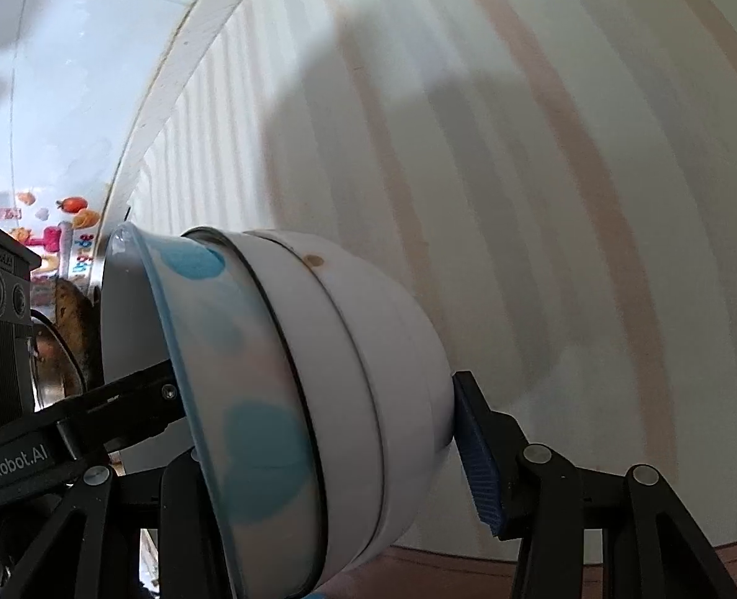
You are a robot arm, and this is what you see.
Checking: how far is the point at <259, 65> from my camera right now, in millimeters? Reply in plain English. The image puts the point at <259, 65> at a depth of 253 mm.
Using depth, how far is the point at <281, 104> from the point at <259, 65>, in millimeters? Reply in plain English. From the point at <281, 104> to the point at <259, 65> it is 60 mm.
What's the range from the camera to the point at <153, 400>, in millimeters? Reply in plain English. From where the picture was taken, the point at <153, 400> is about 108 mm away.
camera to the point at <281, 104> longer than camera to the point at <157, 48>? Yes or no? no
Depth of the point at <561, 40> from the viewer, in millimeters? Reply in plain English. The distance from the camera to the point at <561, 40> is 111 mm.
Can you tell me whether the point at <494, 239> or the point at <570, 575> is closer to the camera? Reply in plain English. Of the point at <494, 239> and the point at <570, 575>, the one in front from the camera's view is the point at <570, 575>.
